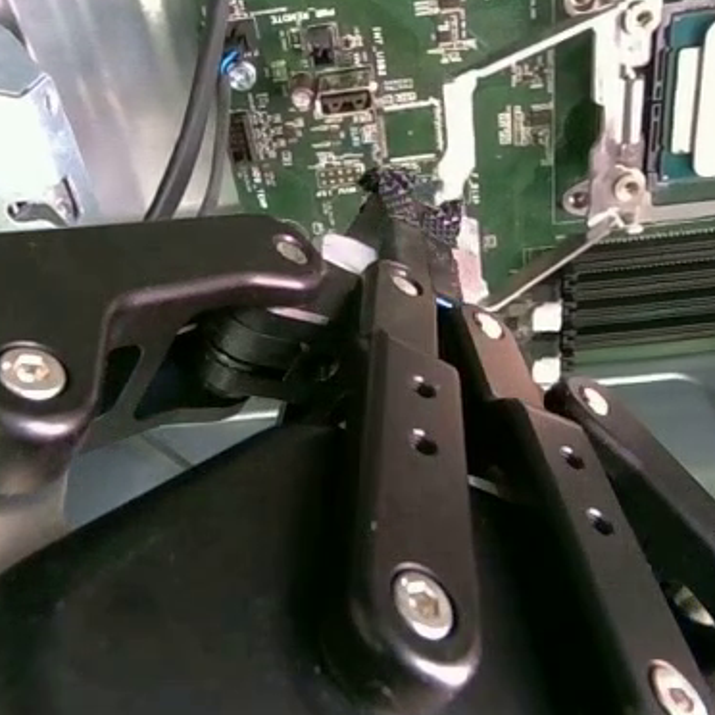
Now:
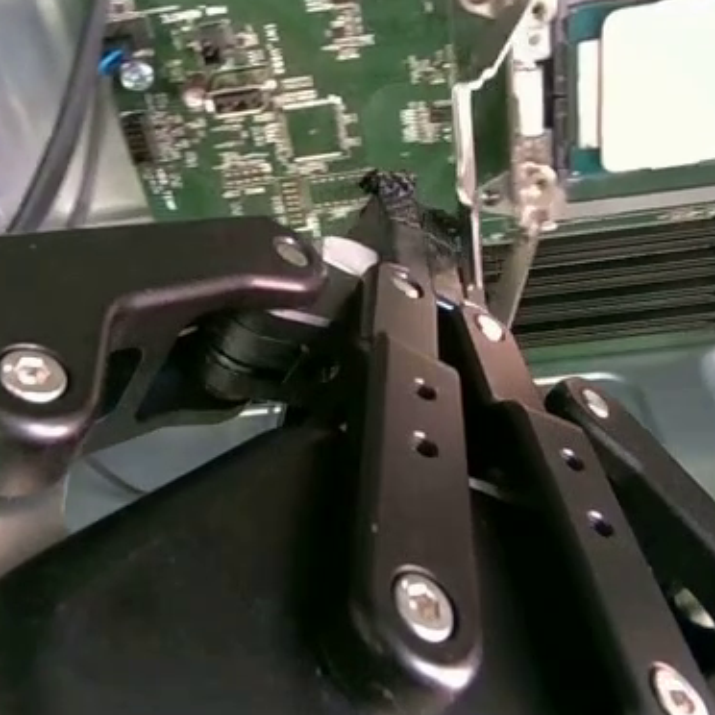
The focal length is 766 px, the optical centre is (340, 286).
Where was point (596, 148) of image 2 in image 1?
[689, 153]
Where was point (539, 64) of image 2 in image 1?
[638, 70]
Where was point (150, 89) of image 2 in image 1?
[253, 89]
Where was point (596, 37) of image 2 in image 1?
[697, 45]
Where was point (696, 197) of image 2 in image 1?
out of view
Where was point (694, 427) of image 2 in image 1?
out of view
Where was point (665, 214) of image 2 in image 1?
out of view
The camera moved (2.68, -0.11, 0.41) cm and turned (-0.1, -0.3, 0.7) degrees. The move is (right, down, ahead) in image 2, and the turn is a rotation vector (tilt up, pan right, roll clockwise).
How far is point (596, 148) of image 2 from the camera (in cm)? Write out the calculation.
In image 1: (689, 153)
Lens distortion: small
With the camera's turn undone = (689, 153) rotated by (0.1, 0.3, -0.7) degrees = (692, 147)
Parallax in x = 692 - 596 = 96 px
Pixels from centre = 692 - 340 = 352 px
Depth = (focal length · move right - pixels from centre · move ahead) / parallax = (766 · 2.68 - 352 · 0.41) / 96 = (2052.88 - 144.32) / 96 = 1908.56 / 96 = 19.9 cm
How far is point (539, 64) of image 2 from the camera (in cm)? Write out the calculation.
In image 1: (638, 70)
Lens distortion: small
With the camera's turn undone = (638, 70) rotated by (0.1, 0.3, -0.7) degrees = (640, 64)
Parallax in x = 640 - 539 = 101 px
Pixels from centre = 640 - 340 = 300 px
Depth = (focal length · move right - pixels from centre · move ahead) / parallax = (766 · 2.68 - 300 · 0.41) / 101 = (2052.88 - 123) / 101 = 1929.88 / 101 = 19.1 cm
